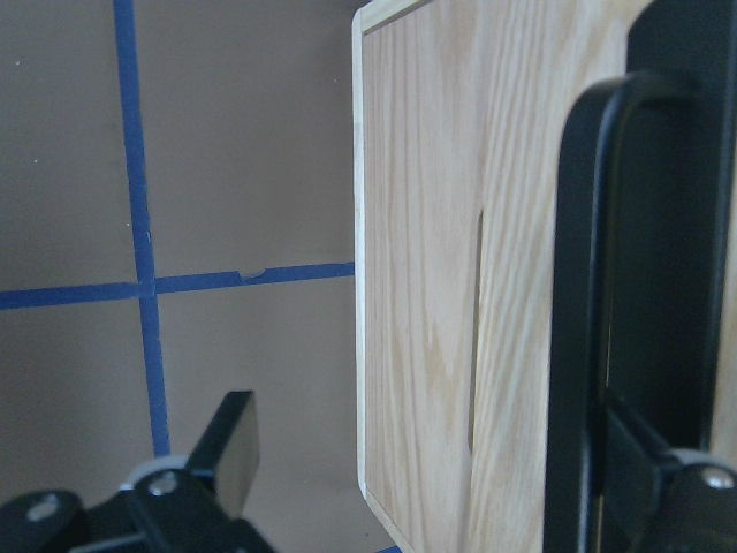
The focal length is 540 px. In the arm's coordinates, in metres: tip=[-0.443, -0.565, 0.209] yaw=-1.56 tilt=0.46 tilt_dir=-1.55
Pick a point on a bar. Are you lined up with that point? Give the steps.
Bar: pixel (576, 288)
Where the gripper would land: (261, 281)
Offset right in the picture ≈ 0.020 m
Offset up in the picture ≈ 0.042 m
Picture right, in the arm's axes = (cos(yaw), sin(yaw)) = (cos(-1.56), sin(-1.56)) = (0.011, -1.000)
Picture up, in the arm's axes = (-sin(yaw), cos(yaw)) = (1.000, 0.011)
Move = offset right · picture right + offset up · picture up = 0.020 · (0.011, -1.000) + 0.042 · (1.000, 0.011) = (0.042, -0.020) m
Target = tip + move = (-0.443, -0.565) + (0.042, -0.020) = (-0.401, -0.585) m
Distance to move = √(0.042² + (-0.020)²) = 0.047 m
Lined up (within 0.02 m)? 0.047 ≥ 0.02, so no
